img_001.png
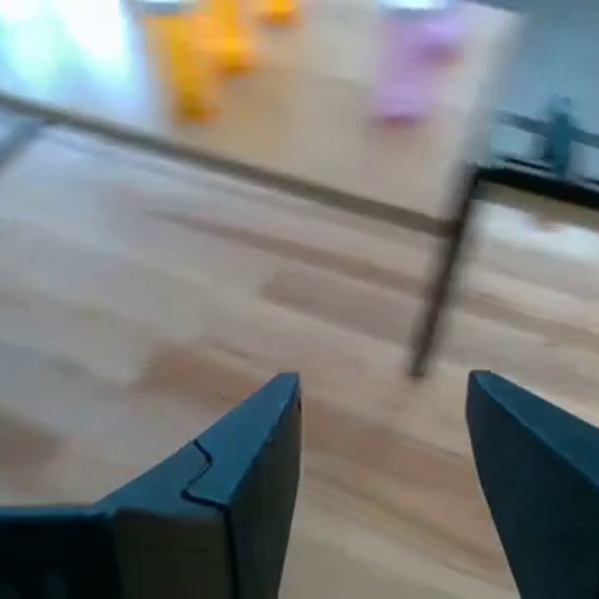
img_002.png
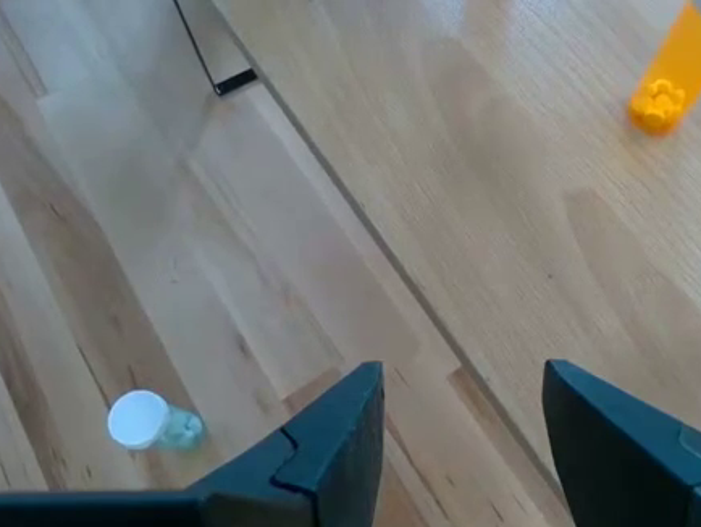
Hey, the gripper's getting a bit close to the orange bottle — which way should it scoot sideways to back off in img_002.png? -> left
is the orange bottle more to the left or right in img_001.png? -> left
